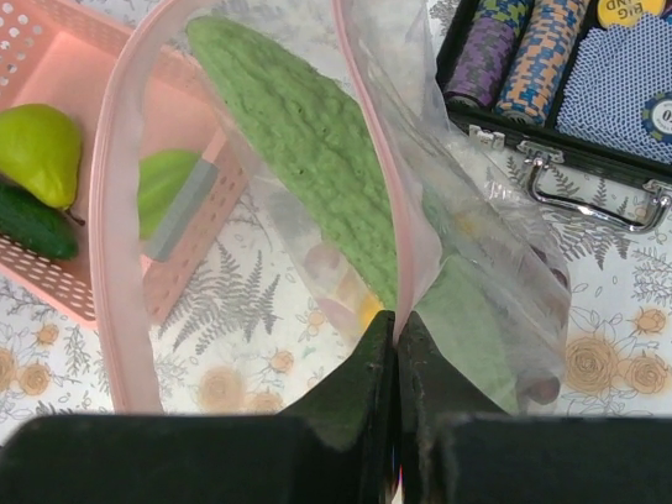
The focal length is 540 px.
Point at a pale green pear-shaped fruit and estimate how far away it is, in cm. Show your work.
Pixel: (30, 140)
Endpoints: (15, 181), (63, 114)
Size in pixels = sqrt((63 - 15)**2 + (181 - 114)**2) = 82 px
Physical size ~ 7.2 cm
Distance from the camera = focal length * physical size / size in pixels = 540 * 7.2 / 82 = 47.4 cm
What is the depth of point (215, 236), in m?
0.46
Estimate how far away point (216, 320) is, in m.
0.45
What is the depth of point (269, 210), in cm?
45.3
